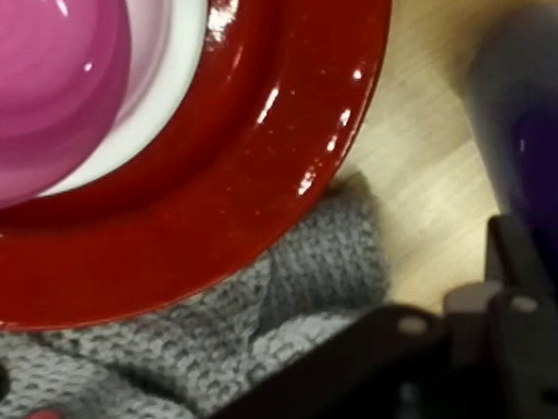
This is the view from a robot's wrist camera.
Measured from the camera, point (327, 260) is 29cm away.
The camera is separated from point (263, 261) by 30cm.
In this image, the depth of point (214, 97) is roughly 29cm.
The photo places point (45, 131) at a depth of 29cm.
